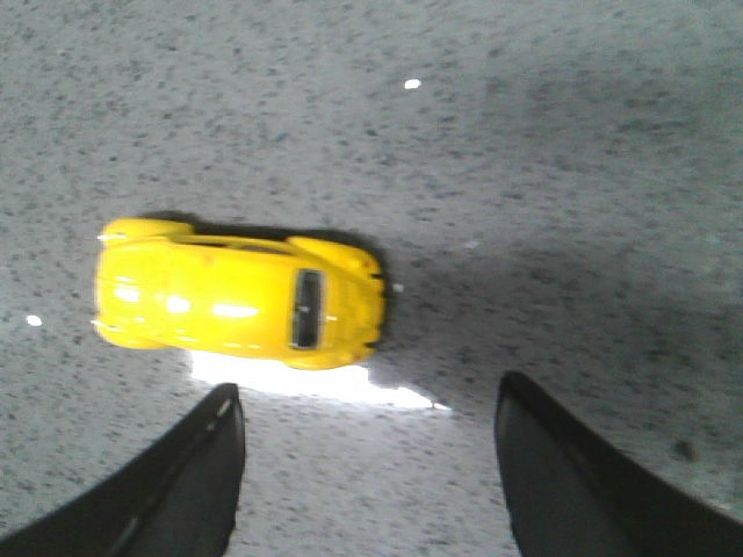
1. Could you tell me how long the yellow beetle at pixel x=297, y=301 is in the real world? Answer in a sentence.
The physical length of the yellow beetle at pixel x=297, y=301 comes to roughly 10.0 centimeters.
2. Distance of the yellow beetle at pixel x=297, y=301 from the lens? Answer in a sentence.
From the lens, the yellow beetle at pixel x=297, y=301 is about 18.4 centimeters away.
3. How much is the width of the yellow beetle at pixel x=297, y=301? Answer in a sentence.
The span of the yellow beetle at pixel x=297, y=301 from edge to edge is 3.9 centimeters.
